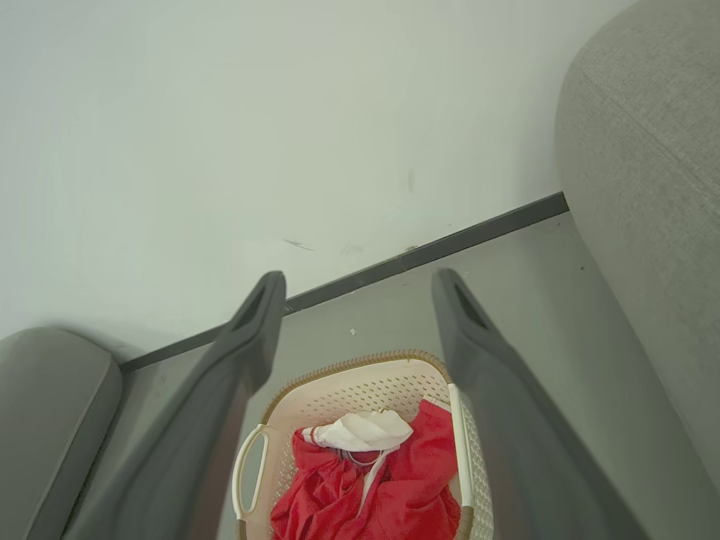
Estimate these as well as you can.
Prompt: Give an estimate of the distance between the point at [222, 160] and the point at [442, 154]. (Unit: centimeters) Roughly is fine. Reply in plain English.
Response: The distance of the point at [222, 160] from the point at [442, 154] is about 32 centimeters.

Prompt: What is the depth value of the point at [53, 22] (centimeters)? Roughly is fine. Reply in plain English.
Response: From the lens, the point at [53, 22] is about 43 centimeters away.

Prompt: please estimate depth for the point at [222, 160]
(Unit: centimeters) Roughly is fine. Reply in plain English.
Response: Along the camera's viewing axis, the point at [222, 160] is 54 centimeters out.

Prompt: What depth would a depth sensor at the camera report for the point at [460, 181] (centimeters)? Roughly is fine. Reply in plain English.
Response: The point at [460, 181] lies at roughly 57 centimeters from the camera.

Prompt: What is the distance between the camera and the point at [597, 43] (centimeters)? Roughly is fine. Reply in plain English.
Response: From the viewpoint of this photo, the point at [597, 43] is 36 centimeters away.

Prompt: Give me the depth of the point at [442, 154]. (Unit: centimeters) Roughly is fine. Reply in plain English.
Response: The distance from the camera to the point at [442, 154] is 54 centimeters.

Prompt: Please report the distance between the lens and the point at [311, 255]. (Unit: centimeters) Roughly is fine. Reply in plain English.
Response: The estimated depth of the point at [311, 255] from the camera is 64 centimeters.

